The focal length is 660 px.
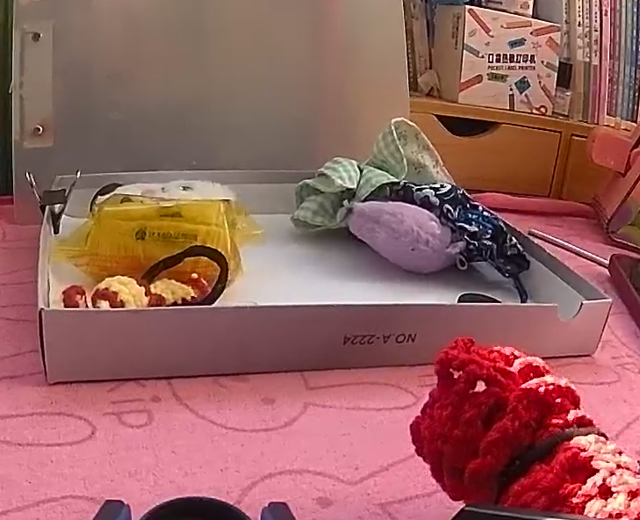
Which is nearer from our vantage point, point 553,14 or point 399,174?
point 399,174

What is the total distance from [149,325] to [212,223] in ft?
0.291

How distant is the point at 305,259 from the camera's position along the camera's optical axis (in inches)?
16.68

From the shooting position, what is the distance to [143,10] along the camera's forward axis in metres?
0.481

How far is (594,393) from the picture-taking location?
12.67 inches

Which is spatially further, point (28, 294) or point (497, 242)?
point (497, 242)

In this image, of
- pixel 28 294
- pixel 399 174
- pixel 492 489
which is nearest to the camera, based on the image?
pixel 492 489

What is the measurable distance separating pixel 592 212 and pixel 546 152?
76mm

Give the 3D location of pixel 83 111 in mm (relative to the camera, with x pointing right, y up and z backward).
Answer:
(-173, 117, -467)

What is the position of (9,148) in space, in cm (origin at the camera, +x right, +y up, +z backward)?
(-24.1, 9.6, -47.6)

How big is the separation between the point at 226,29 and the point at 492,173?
0.958 ft

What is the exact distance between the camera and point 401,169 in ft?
1.472

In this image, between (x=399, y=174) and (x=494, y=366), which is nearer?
(x=494, y=366)

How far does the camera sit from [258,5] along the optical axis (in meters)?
0.510

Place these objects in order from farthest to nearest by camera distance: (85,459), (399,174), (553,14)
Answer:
(553,14) > (399,174) > (85,459)

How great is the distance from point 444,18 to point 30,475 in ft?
1.852

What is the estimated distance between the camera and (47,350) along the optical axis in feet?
0.830

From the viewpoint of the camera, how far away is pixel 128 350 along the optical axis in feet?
0.872

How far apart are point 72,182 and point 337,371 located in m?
0.252

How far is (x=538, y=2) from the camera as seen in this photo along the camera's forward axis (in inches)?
24.99

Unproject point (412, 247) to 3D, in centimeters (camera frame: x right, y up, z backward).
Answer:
(5.6, 0.9, -39.7)

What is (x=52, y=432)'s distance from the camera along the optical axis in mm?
232

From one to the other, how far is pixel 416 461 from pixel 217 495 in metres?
0.081
